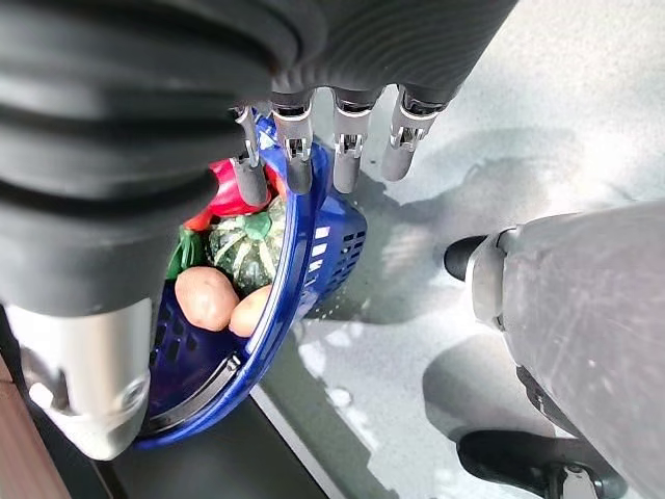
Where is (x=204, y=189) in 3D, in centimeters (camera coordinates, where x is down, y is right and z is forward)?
(-1.4, -2.2, 6.4)

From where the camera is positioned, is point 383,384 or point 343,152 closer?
point 343,152

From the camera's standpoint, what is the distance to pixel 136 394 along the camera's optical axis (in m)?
0.076

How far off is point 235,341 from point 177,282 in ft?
0.386

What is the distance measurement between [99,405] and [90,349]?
0.053 feet

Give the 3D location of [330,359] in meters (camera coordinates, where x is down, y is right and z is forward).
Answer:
(0.194, 0.031, 0.674)

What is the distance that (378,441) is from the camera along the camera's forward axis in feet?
2.121

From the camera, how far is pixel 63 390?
0.208 ft

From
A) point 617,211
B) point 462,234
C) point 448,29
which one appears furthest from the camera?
point 462,234

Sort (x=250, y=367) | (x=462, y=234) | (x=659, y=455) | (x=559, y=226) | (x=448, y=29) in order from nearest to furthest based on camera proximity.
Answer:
(x=448, y=29), (x=659, y=455), (x=559, y=226), (x=250, y=367), (x=462, y=234)

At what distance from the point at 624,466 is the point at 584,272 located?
71mm

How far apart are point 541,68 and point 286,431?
772 millimetres

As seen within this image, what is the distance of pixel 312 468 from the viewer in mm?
636

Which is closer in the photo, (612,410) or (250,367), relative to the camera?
(612,410)

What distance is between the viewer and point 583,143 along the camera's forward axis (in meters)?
0.493

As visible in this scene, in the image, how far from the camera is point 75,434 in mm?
73

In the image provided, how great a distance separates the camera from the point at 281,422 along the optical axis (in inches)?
26.69

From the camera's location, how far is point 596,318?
0.124 m

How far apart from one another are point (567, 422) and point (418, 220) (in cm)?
46.0

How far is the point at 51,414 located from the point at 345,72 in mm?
97

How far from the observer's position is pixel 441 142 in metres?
0.570

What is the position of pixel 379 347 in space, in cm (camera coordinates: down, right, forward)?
(16.2, 12.4, 63.9)

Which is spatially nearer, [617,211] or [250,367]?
[617,211]
